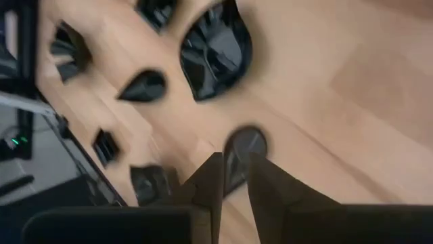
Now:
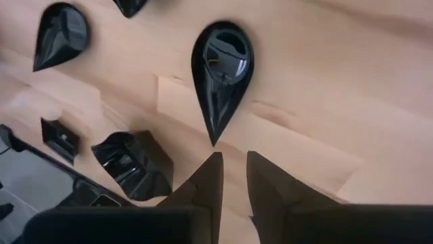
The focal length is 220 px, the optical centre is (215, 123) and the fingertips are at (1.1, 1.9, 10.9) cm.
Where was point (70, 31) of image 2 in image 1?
[148, 85]
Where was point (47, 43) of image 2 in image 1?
[133, 86]
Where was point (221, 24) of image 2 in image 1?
[251, 127]
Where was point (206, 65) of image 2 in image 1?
[233, 148]
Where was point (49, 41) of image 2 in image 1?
[134, 86]
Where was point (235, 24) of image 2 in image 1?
[259, 129]
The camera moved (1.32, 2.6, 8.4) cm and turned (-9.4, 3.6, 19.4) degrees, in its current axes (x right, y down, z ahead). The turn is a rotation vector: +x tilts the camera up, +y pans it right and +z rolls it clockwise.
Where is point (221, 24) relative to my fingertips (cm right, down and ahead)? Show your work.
In image 1: (251, 127)
Lens distortion: small
Without the rotation = (251, 127) rotated by (9.4, -3.6, -19.4) degrees = (231, 81)
Parallax in y = 81 - 24 = 57 px
Pixels from centre = 81 - 123 = -42 px
Depth = (focal length · move down - pixels from centre · move ahead) / parallax = (220 · 2.6 - (-42) · 8.4) / 57 = (572 - (-352.8)) / 57 = 924.8 / 57 = 16.2 cm
Right of the camera = (x - centre x) · depth / focal length = (221 - 215) · 16.2 / 220 = 0.4 cm
Down from the camera = (y - centre y) · depth / focal length = (24 - 123) · 16.2 / 220 = -7.3 cm
From the fingertips = (right, down, depth) - fingertips = (0.4, -7.3, 16.2) - (1.1, 1.9, 10.9) = (-0.7, -9.2, 5.3) cm
Between the fingers? no
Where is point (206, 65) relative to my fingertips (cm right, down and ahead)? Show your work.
In image 1: (233, 148)
Lens distortion: small
Without the rotation = (233, 148) rotated by (9.4, -3.6, -19.4) degrees = (221, 107)
Parallax in y = 107 - 65 = 42 px
Pixels from centre = 107 - 123 = -16 px
Depth = (focal length · move down - pixels from centre · move ahead) / parallax = (220 · 2.6 - (-16) · 8.4) / 42 = (572 - (-134.4)) / 42 = 706.4 / 42 = 16.8 cm
Right of the camera = (x - centre x) · depth / focal length = (206 - 215) · 16.8 / 220 = -0.7 cm
Down from the camera = (y - centre y) · depth / focal length = (65 - 123) · 16.8 / 220 = -4.4 cm
From the fingertips = (right, down, depth) - fingertips = (-0.7, -4.4, 16.8) - (1.1, 1.9, 10.9) = (-1.8, -6.3, 5.9) cm
Between the fingers? no
